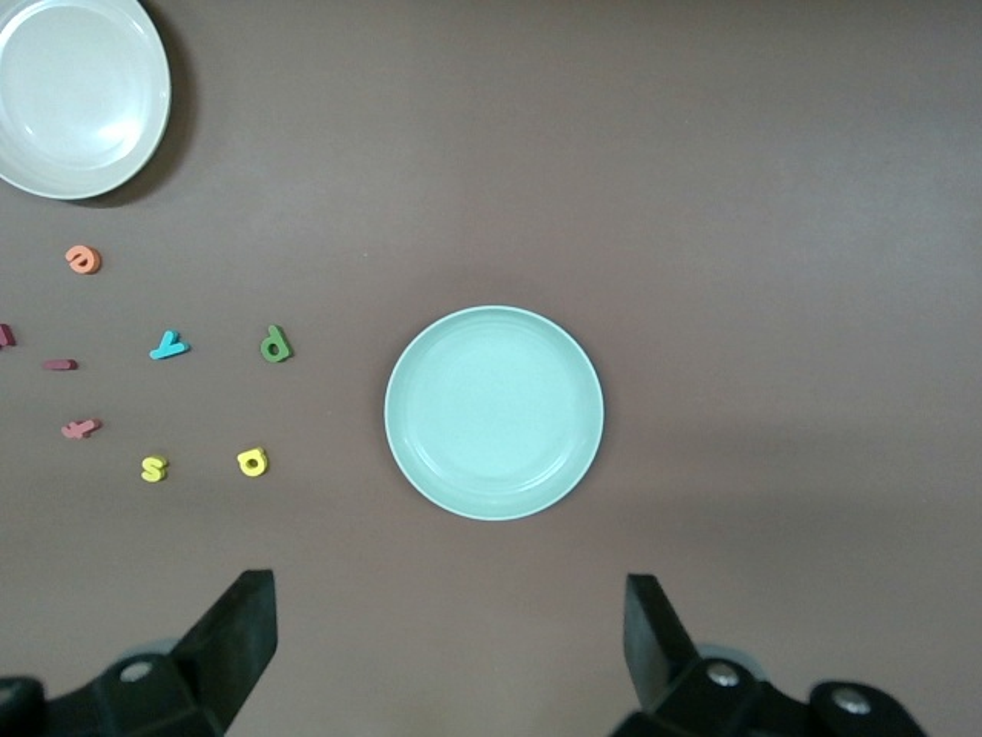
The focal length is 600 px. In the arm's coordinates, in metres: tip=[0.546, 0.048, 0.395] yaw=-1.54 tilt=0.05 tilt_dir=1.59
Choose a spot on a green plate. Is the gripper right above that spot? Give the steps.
Green plate: at (493, 398)
Spot straight below the gripper: (498, 386)
Error right in the picture ≈ -0.005 m
Error up in the picture ≈ -0.012 m
Picture right, in the arm's axes = (cos(yaw), sin(yaw)) = (cos(-1.54), sin(-1.54)) = (0.031, -1.000)
Picture up, in the arm's axes = (-sin(yaw), cos(yaw)) = (1.000, 0.031)
Move = error right × picture right + error up × picture up = -0.005 × (0.031, -1.000) + (-0.012) × (1.000, 0.031) = (-0.012, 0.005) m
New position = tip + move = (0.546, 0.048) + (-0.012, 0.005) = (0.534, 0.053) m
Length of the move = √((-0.012)² + 0.005²) = 0.013 m
Lined up (within 0.02 m)? 0.013 < 0.02, so yes
